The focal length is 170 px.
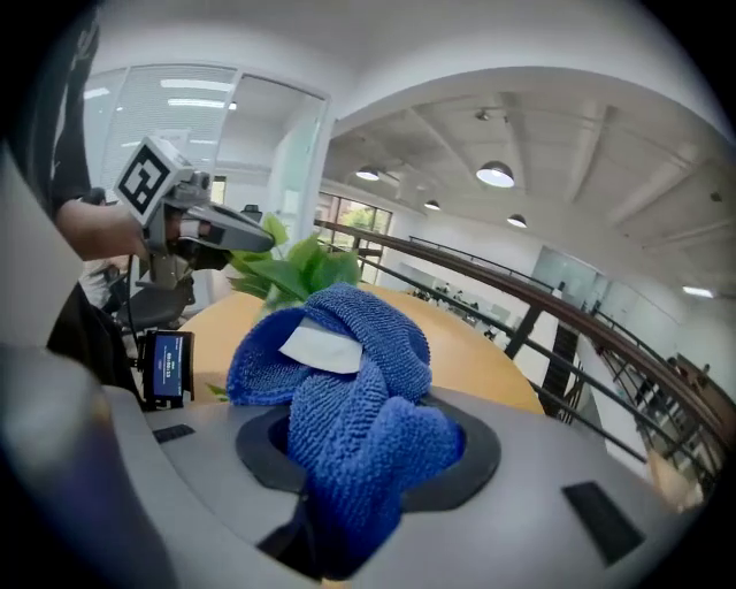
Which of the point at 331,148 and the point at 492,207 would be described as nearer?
the point at 331,148

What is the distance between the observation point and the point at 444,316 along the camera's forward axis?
29.38 inches

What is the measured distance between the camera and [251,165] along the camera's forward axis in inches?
117.43

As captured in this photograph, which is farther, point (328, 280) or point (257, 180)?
point (257, 180)

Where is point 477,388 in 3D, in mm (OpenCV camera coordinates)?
(281, 241, 378)

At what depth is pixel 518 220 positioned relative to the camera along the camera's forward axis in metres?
3.451

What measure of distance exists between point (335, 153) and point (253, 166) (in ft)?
7.326

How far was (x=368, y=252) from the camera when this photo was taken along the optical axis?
23.296ft

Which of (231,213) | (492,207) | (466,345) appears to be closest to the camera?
(231,213)

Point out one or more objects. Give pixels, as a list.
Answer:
- white label (323, 346)

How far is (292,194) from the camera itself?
1.792m

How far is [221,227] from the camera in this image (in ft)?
0.468

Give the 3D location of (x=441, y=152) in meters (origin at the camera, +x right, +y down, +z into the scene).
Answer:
(1.848, -3.699, 3.566)

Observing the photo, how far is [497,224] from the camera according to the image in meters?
4.829

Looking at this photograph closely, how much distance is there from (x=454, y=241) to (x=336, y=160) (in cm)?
490.2

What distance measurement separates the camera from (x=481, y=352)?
0.528 metres

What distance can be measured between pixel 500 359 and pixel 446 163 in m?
5.539

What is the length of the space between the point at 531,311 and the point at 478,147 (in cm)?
455.4
